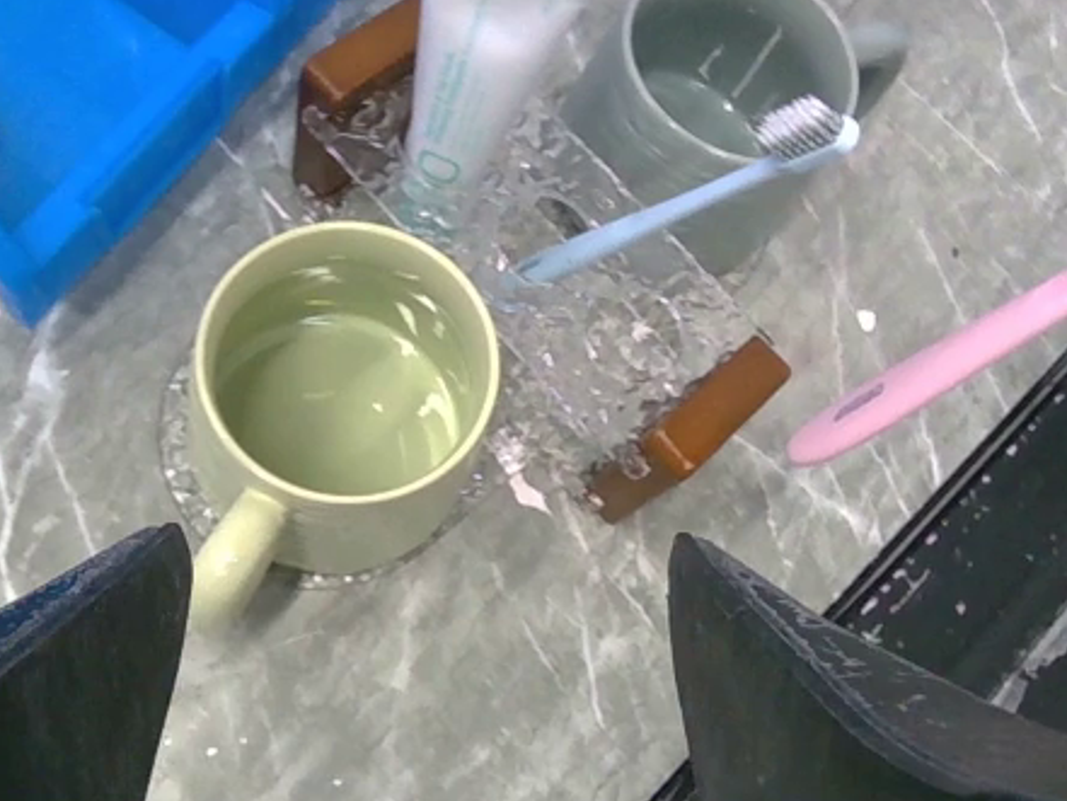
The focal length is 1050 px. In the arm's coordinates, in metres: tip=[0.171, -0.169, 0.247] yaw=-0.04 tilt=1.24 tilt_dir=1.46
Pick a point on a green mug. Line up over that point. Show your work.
Green mug: at (347, 347)
Going straight down, the gripper lands at: (315, 703)
Offset right in the image ≈ 0.004 m
Offset up in the image ≈ 0.133 m
Image right, in the arm's axes = (cos(yaw), sin(yaw)) = (cos(-0.04), sin(-0.04)) = (0.999, -0.040)
Image up, in the arm's axes = (-sin(yaw), cos(yaw)) = (0.040, 0.999)
Move = offset right × image right + offset up × image up = 0.004 × (0.999, -0.040) + 0.133 × (0.040, 0.999) = (0.009, 0.133) m
New position = tip + move = (0.171, -0.169) + (0.009, 0.133) = (0.180, -0.036) m
Distance to move = √(0.009² + 0.133²) = 0.133 m
Lined up already (within 0.02 m)? 0.133 ≥ 0.02, so no
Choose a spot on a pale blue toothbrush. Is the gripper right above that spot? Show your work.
Pale blue toothbrush: at (802, 134)
Going straight down, the gripper lands at: (315, 703)
Offset right in the image ≈ 0.099 m
Offset up in the image ≈ 0.123 m
Image right, in the arm's axes = (cos(yaw), sin(yaw)) = (cos(-0.04), sin(-0.04)) = (0.999, -0.040)
Image up, in the arm's axes = (-sin(yaw), cos(yaw)) = (0.040, 0.999)
Move = offset right × image right + offset up × image up = 0.099 × (0.999, -0.040) + 0.123 × (0.040, 0.999) = (0.104, 0.119) m
New position = tip + move = (0.171, -0.169) + (0.104, 0.119) = (0.275, -0.050) m
Distance to move = √(0.104² + 0.119²) = 0.158 m
Lined up (within 0.02 m)? 0.158 ≥ 0.02, so no
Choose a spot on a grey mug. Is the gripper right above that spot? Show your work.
Grey mug: at (724, 44)
Going straight down, the gripper lands at: (315, 703)
Offset right in the image ≈ 0.148 m
Offset up in the image ≈ 0.264 m
Image right, in the arm's axes = (cos(yaw), sin(yaw)) = (cos(-0.04), sin(-0.04)) = (0.999, -0.040)
Image up, in the arm's axes = (-sin(yaw), cos(yaw)) = (0.040, 0.999)
Move = offset right × image right + offset up × image up = 0.148 × (0.999, -0.040) + 0.264 × (0.040, 0.999) = (0.158, 0.258) m
New position = tip + move = (0.171, -0.169) + (0.158, 0.258) = (0.329, 0.089) m
Distance to move = √(0.158² + 0.258²) = 0.303 m
Lined up (within 0.02 m)? 0.303 ≥ 0.02, so no
